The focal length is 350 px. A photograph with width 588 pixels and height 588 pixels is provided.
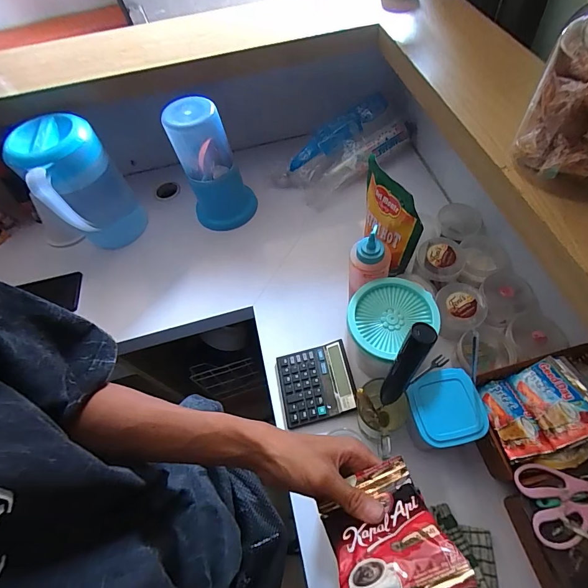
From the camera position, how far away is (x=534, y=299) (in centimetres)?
61.2

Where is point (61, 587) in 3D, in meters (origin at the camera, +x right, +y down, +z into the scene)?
(-0.168, 0.214, 0.282)

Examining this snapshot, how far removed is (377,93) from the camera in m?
0.82

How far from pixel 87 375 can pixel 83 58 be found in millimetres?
669

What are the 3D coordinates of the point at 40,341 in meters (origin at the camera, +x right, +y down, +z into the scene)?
(-0.245, 0.045, 0.367)

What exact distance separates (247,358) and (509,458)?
77.6 centimetres

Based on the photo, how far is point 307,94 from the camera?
0.83 meters

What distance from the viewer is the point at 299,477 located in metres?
0.32

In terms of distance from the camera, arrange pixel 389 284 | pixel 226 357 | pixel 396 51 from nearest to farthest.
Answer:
pixel 389 284 → pixel 396 51 → pixel 226 357

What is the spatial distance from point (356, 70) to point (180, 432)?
2.615ft

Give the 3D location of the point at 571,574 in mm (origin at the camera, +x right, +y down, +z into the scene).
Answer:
(312, 313, 379)

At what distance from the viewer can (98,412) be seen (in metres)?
0.38

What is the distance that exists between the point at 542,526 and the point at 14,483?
1.707 ft

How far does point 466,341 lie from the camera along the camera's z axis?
58.3 centimetres

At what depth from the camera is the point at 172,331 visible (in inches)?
29.33

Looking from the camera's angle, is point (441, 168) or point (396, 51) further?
point (441, 168)

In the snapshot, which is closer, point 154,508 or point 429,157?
point 154,508

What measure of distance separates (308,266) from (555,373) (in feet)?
1.81

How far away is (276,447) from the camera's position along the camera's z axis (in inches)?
13.41

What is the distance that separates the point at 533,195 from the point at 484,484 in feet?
1.43

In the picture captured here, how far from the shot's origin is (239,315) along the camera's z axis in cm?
76.1

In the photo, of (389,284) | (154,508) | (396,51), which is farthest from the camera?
(396,51)

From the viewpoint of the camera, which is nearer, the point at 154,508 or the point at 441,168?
the point at 154,508
